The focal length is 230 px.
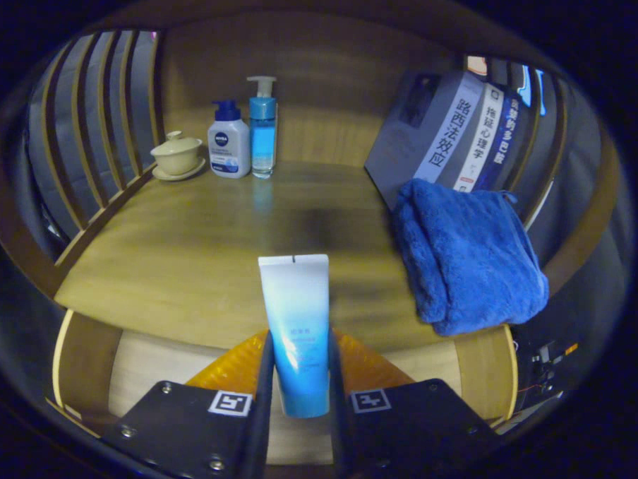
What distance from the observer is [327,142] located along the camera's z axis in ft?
1.288

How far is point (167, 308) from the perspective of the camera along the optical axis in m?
0.156

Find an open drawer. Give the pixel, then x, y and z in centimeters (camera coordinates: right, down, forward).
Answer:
(155,371), at (-20.9, 19.7, 19.4)

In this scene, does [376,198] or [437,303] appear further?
[376,198]

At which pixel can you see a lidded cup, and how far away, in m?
(176, 155), 0.274 m

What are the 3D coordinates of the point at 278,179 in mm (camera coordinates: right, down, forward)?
(-63, -110, 352)

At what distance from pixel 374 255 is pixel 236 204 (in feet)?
0.609

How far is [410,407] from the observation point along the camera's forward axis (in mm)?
52

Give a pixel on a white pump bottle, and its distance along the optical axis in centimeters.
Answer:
(229, 142), 28.5 centimeters

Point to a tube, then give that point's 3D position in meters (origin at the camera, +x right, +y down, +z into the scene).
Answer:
(296,329), at (-0.011, 0.056, 0.117)

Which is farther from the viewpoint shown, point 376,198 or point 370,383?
point 376,198

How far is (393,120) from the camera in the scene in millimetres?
331

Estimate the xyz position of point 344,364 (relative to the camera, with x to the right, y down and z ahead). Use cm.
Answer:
(1.3, 6.7, 9.3)

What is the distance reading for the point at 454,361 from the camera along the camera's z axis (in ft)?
0.857

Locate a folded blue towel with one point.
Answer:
[466,258]

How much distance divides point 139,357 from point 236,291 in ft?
0.708

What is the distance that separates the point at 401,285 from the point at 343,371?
0.147 metres

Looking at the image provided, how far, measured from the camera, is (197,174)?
33.7cm

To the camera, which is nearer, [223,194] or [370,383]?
[370,383]

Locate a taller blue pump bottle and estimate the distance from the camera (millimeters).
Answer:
[262, 128], 291 millimeters

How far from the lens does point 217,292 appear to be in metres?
0.180

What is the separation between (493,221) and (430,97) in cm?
20.4

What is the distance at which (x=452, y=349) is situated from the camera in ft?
0.915
